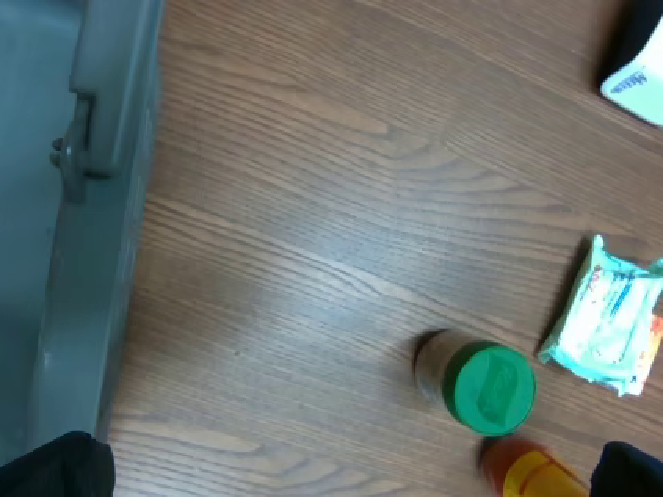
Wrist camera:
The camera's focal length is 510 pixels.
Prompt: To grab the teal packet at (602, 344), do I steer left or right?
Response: right

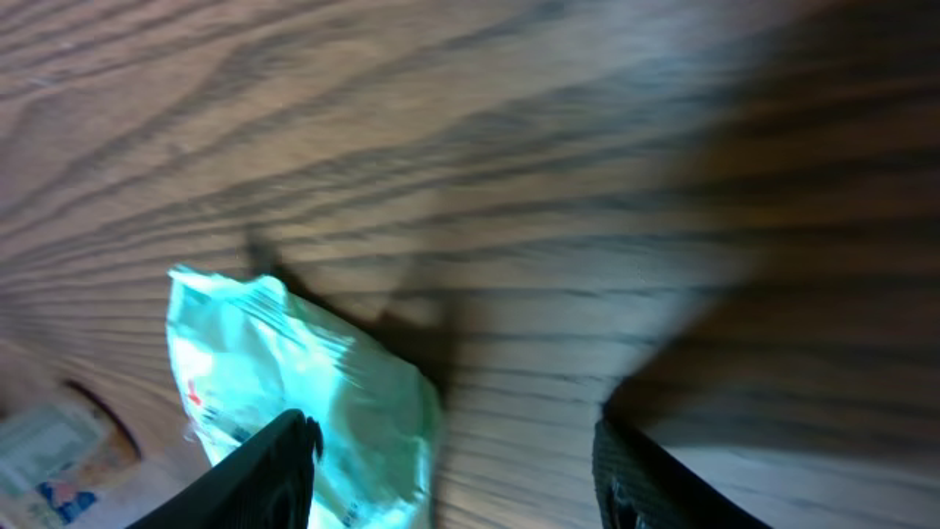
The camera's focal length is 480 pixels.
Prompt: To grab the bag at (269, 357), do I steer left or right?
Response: left

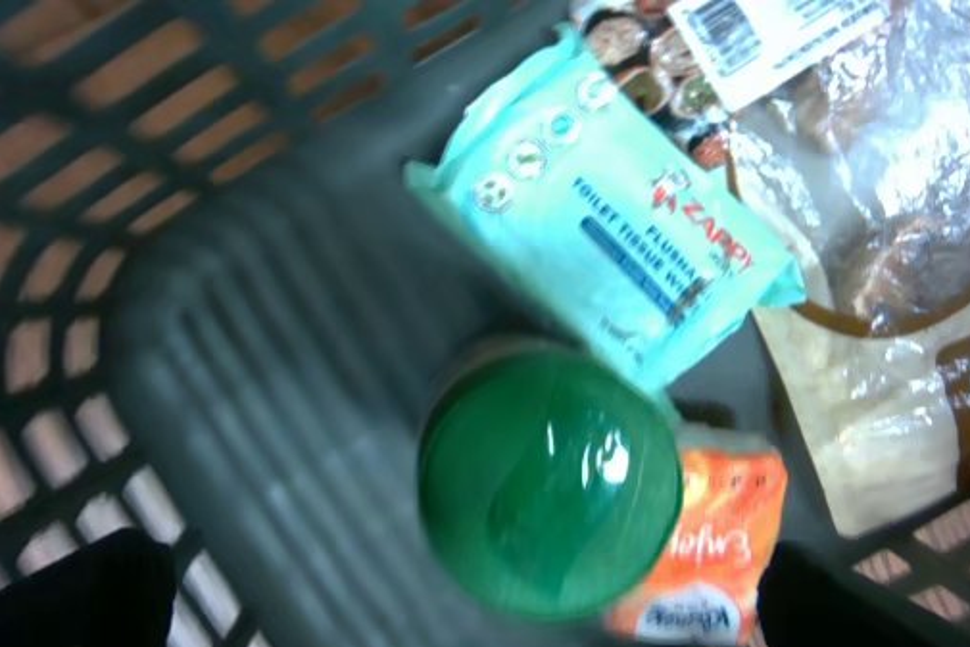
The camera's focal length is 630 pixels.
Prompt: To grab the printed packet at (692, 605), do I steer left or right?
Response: right

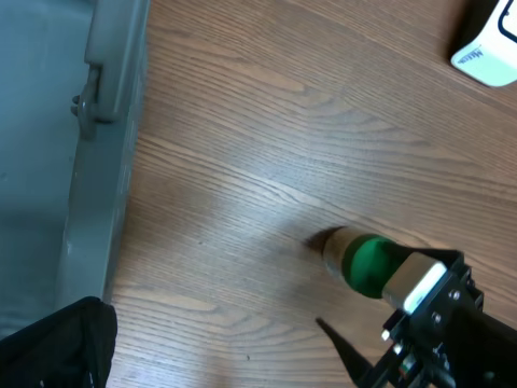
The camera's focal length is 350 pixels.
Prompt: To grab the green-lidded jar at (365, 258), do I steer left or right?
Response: right

